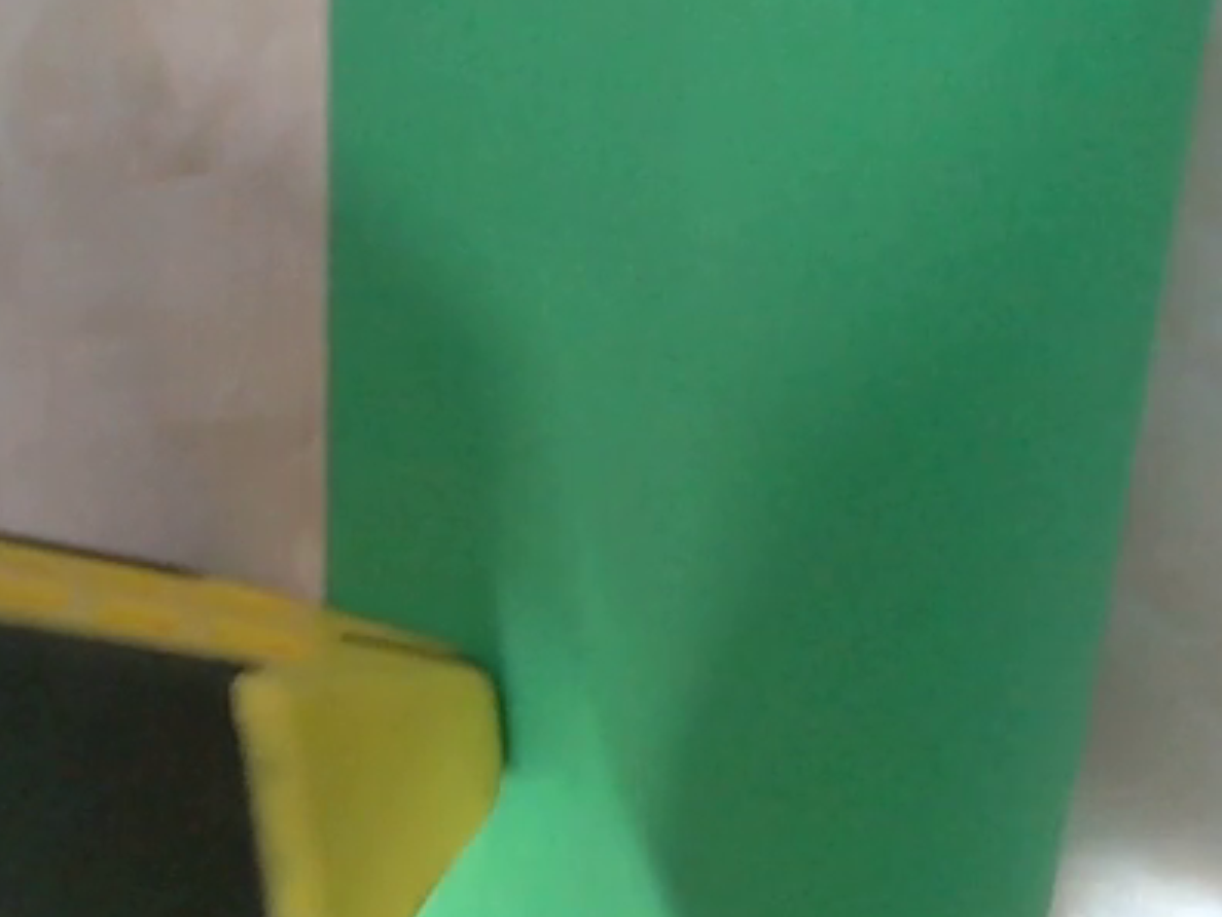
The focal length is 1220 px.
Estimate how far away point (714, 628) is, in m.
0.121
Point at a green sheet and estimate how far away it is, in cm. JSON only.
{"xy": [763, 134], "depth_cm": 11.0}
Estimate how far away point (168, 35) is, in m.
0.143
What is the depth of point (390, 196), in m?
0.131
